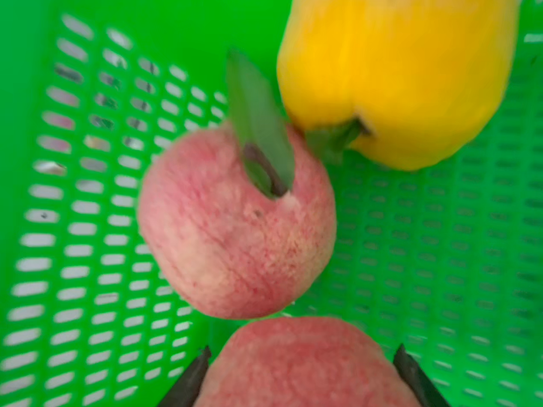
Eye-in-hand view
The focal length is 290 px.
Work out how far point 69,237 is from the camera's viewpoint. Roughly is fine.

That's 11 centimetres.

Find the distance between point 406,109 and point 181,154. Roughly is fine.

Somewhere around 7 centimetres.

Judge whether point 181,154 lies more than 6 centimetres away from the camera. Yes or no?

Yes

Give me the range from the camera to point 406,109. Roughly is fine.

About 8 centimetres.

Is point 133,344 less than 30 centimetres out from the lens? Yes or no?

Yes

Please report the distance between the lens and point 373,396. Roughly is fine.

Roughly 6 centimetres.

